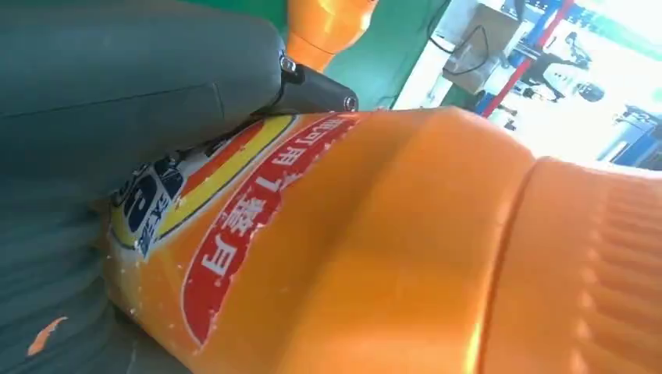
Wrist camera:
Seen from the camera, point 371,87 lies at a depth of 68 centimeters.
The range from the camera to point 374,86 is 68 centimeters.
